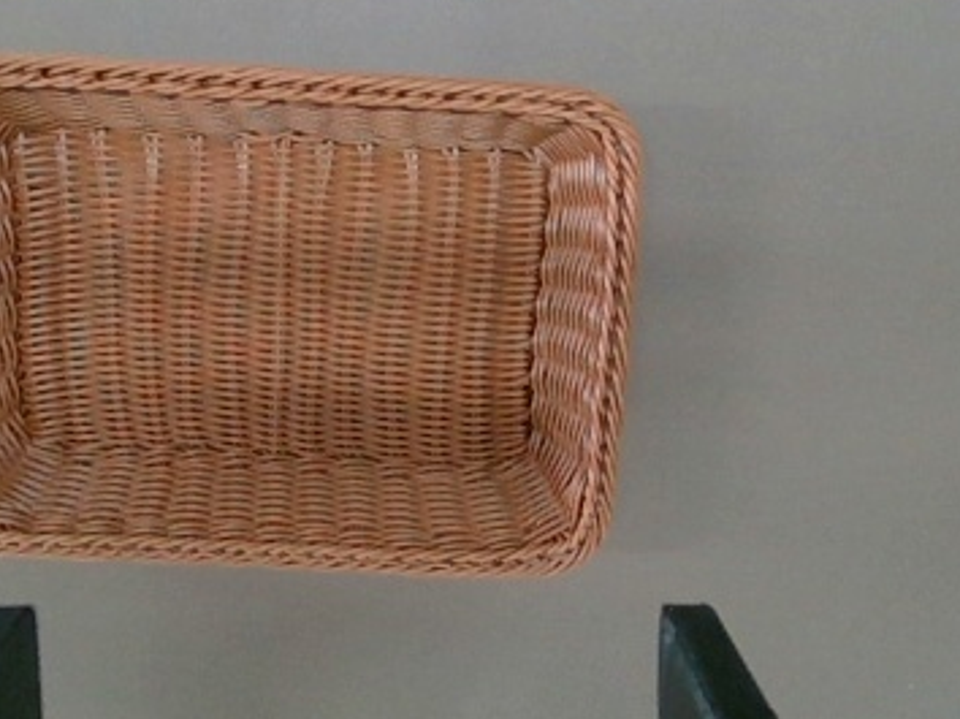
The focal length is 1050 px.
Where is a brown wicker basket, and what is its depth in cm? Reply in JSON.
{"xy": [248, 77], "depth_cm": 46.6}
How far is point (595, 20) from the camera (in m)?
0.523
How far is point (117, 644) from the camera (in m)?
0.571
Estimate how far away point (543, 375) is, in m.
0.544
